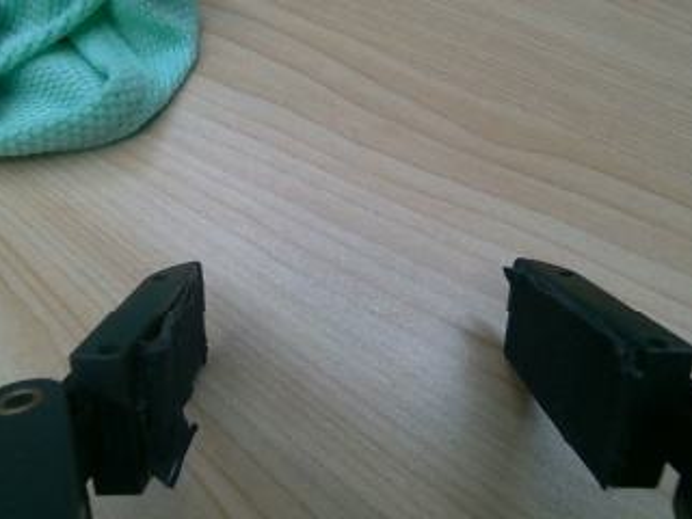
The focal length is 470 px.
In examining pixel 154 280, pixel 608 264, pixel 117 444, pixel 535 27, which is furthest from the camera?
pixel 535 27

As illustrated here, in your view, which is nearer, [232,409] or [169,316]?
[169,316]

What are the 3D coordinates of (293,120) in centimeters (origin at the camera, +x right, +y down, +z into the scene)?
(-1.6, -4.2, 14.2)

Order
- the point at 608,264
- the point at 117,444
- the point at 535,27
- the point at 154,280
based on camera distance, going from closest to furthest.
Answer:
the point at 117,444
the point at 154,280
the point at 608,264
the point at 535,27

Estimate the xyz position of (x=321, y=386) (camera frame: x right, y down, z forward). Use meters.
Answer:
(-0.005, 0.027, 0.102)

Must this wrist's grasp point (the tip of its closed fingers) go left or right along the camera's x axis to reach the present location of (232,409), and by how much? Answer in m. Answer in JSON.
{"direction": "left", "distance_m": 0.026}

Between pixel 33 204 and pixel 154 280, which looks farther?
pixel 33 204

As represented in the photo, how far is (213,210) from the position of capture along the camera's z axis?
0.124 metres

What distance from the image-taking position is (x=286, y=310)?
0.362 feet

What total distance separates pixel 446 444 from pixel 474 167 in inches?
2.99

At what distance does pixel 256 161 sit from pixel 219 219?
0.86 inches

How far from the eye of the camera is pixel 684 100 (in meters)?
0.153

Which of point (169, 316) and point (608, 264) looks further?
point (608, 264)

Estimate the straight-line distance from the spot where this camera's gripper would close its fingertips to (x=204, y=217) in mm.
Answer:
44

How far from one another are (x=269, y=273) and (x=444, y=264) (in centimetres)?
4.4

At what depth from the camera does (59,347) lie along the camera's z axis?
103 millimetres

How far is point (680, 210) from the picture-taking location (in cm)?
13.1

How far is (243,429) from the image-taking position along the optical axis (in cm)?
9.7

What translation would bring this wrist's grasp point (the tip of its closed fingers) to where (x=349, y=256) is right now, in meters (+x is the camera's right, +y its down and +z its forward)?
(-0.001, -0.007, 0.006)

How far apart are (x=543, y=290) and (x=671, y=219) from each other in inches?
2.91

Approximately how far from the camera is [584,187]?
13.3cm

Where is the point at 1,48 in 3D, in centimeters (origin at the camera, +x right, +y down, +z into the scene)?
(-10.1, -6.2, 13.0)

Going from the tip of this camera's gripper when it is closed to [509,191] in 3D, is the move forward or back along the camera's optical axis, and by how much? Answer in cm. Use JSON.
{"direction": "forward", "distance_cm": 1.9}

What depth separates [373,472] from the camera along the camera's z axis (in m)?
0.094

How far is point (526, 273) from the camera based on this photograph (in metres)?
0.087

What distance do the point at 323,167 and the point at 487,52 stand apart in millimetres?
75

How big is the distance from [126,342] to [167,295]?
0.015m
